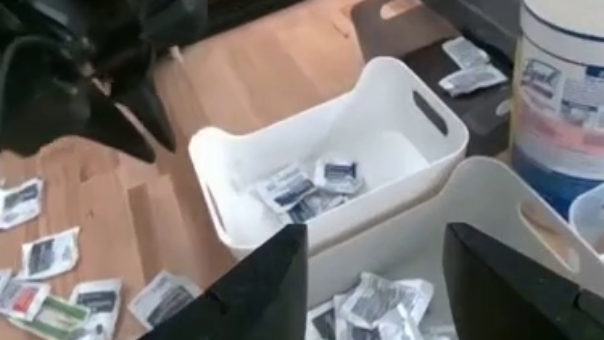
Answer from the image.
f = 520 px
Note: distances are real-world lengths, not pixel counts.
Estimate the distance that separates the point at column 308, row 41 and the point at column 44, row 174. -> approx. 0.335 m
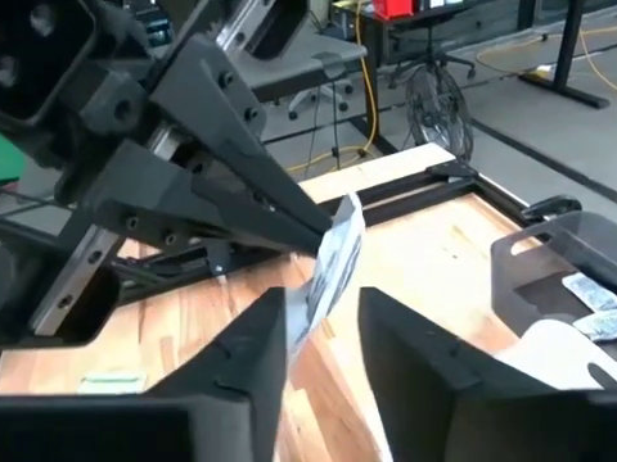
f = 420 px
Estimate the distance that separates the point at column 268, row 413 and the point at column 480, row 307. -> approx. 0.468 m
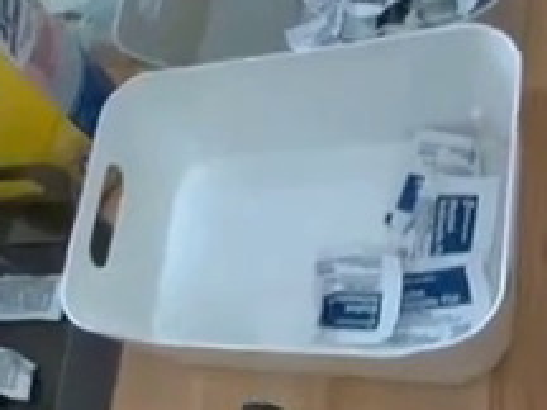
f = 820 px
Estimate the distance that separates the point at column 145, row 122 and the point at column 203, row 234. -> approx. 0.070 m
